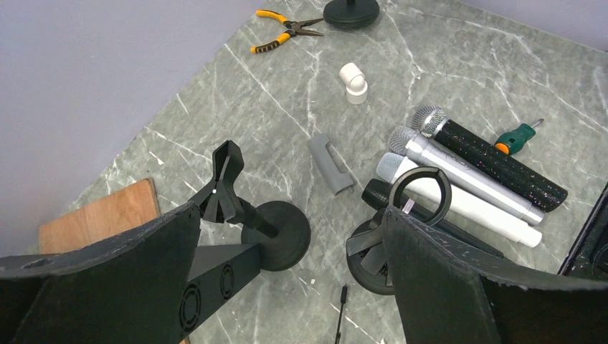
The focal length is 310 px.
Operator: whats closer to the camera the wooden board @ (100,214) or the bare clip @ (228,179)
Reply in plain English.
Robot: That would be the bare clip.
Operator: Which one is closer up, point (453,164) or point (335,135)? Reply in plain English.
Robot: It looks like point (453,164) is nearer.
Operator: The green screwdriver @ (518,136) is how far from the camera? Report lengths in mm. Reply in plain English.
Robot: 456 mm from the camera.
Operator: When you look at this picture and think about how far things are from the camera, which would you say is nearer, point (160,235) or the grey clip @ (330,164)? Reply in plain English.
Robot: Point (160,235) is in front.
